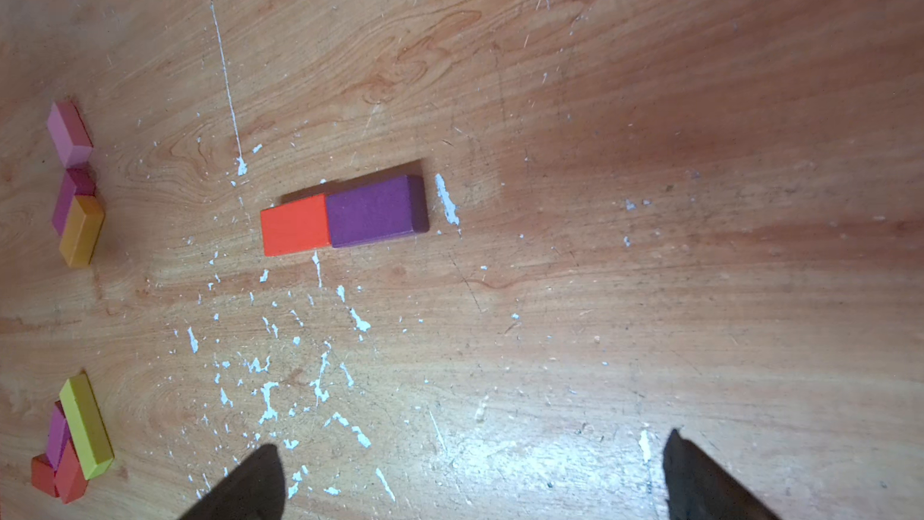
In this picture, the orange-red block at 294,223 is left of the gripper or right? left
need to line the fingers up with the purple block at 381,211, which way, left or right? left
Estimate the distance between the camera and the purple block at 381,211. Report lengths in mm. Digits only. 215
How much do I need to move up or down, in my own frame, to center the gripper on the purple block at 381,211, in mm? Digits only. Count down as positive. -3
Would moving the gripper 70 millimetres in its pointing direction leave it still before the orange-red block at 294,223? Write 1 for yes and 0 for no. 1
